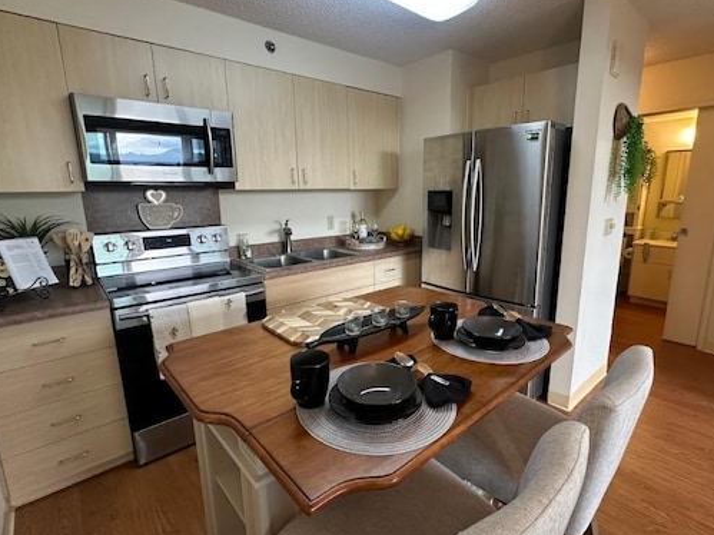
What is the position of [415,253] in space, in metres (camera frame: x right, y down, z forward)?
(0.52, -0.12, 3.16)

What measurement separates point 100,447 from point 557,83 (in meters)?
3.43

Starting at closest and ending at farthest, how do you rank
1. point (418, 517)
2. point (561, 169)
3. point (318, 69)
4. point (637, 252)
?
point (418, 517) < point (561, 169) < point (318, 69) < point (637, 252)

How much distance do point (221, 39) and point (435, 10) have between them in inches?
53.0

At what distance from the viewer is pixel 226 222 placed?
8.98 ft

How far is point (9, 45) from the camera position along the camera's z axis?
177cm

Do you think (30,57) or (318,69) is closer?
(30,57)

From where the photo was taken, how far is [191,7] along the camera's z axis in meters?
2.22

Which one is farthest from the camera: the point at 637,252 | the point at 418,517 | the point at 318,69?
the point at 637,252

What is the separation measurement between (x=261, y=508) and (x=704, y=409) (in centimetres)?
286

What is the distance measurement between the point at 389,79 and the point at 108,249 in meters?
2.46

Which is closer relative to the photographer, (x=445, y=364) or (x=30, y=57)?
(x=445, y=364)

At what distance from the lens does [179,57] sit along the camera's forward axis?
86.8 inches

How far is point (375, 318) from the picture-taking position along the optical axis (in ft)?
4.15

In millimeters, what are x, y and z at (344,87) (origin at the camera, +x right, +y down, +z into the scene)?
(-88, -1396, 2879)

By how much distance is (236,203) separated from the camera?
277 cm

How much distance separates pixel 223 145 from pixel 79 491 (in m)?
1.94

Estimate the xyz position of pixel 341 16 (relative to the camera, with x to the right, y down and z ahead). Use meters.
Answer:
(-0.09, -1.56, 2.30)

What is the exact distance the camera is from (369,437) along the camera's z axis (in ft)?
2.51

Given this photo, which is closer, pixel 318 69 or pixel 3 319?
pixel 3 319

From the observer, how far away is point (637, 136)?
2.12 metres

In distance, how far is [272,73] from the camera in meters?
2.54

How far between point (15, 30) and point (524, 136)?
2.57 meters
